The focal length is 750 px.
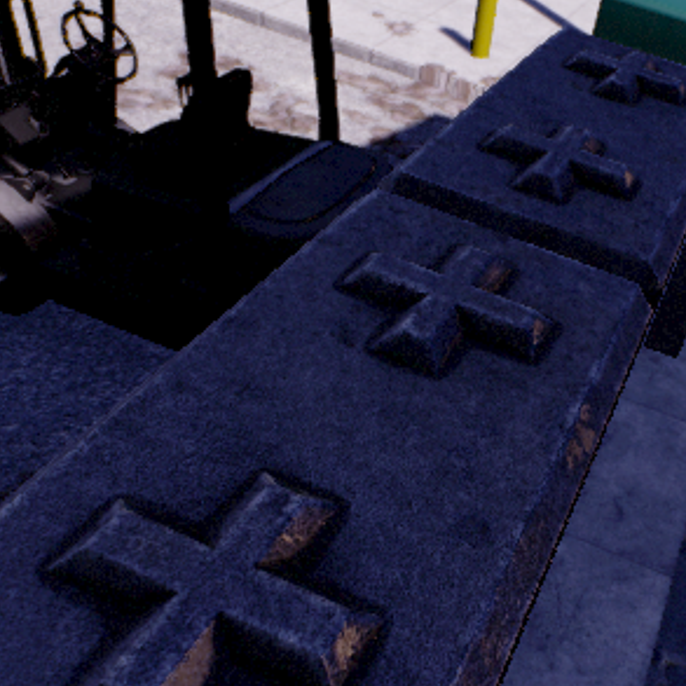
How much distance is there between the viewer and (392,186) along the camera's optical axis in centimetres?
255

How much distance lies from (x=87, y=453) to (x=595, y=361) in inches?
46.5

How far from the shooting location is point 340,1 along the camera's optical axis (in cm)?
918

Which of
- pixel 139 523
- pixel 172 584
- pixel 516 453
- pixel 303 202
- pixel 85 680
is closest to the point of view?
pixel 85 680

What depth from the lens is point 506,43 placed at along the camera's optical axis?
8.74 meters

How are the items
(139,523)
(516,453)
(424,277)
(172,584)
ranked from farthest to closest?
1. (424,277)
2. (516,453)
3. (139,523)
4. (172,584)

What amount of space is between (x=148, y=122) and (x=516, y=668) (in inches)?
212

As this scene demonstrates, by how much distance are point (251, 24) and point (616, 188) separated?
276 inches

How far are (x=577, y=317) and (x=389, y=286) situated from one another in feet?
1.68

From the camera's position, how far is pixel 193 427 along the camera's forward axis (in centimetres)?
163

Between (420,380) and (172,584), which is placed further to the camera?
(420,380)

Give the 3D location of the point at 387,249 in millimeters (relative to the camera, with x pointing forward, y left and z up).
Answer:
(2191, -145, 252)

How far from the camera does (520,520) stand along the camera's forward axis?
1452mm

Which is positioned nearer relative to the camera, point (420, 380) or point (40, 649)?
point (40, 649)

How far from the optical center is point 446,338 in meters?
1.85

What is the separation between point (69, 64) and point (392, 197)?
2.38m

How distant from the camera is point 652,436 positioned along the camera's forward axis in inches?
173

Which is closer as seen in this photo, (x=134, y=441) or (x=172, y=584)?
(x=172, y=584)

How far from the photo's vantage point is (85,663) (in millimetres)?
1226

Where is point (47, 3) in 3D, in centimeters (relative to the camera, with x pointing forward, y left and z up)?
(861, 271, 320)

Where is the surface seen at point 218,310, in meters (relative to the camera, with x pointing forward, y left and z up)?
(4.00, 0.57, 0.13)

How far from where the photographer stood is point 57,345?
4.69 meters

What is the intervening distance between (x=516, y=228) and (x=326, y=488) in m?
1.24
